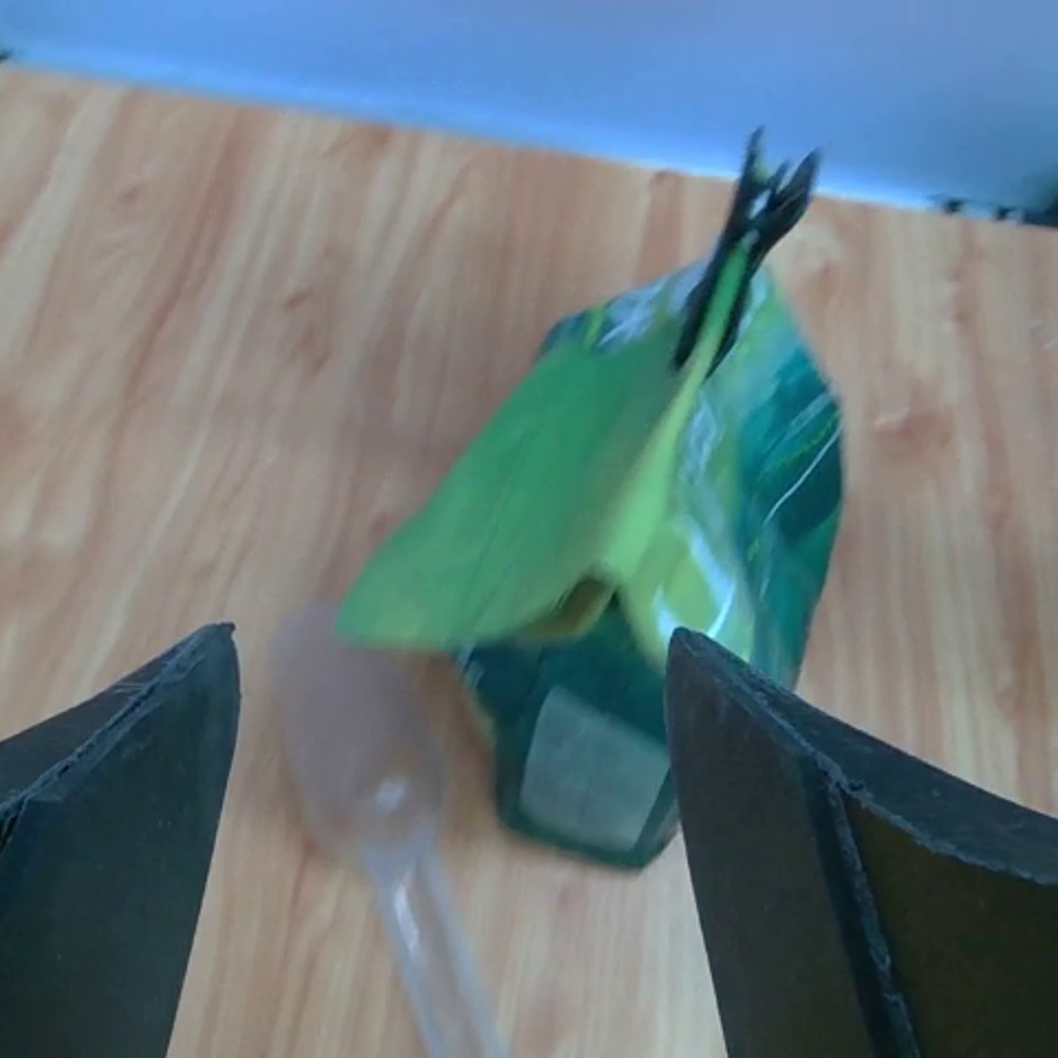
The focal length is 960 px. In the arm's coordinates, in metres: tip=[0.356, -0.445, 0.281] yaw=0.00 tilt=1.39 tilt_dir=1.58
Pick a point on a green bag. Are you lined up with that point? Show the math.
Green bag: at (624, 519)
Where the gripper would land if lowered vertically: (464, 894)
Error right in the image ≈ 0.038 m
Error up in the image ≈ 0.051 m
Image right, in the arm's axes = (cos(yaw), sin(yaw)) = (cos(0.00), sin(0.00)) = (1.000, 0.000)
Image up, in the arm's axes = (-sin(yaw), cos(yaw)) = (0.000, 1.000)
Move = error right · image right + error up · image up = 0.038 · (1.000, 0.000) + 0.051 · (0.000, 1.000) = (0.038, 0.051) m
Target = tip + move = (0.356, -0.445) + (0.038, 0.051) = (0.394, -0.394) m
Distance to move = √(0.038² + 0.051²) = 0.064 m
Lined up (within 0.02 m)? 0.064 ≥ 0.02, so no
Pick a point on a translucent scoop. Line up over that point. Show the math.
Translucent scoop: at (366, 759)
Where the gripper would land if lowered vertically: (464, 894)
Error right in the image ≈ -0.041 m
Error up in the image ≈ 0.054 m
Image right, in the arm's axes = (cos(yaw), sin(yaw)) = (cos(0.00), sin(0.00)) = (1.000, 0.000)
Image up, in the arm's axes = (-sin(yaw), cos(yaw)) = (0.000, 1.000)
Move = error right · image right + error up · image up = -0.041 · (1.000, 0.000) + 0.054 · (0.000, 1.000) = (-0.041, 0.054) m
Target = tip + move = (0.356, -0.445) + (-0.041, 0.054) = (0.315, -0.391) m
Distance to move = √((-0.041)² + 0.054²) = 0.068 m
Lined up before moving (within 0.02 m)? 0.068 ≥ 0.02, so no
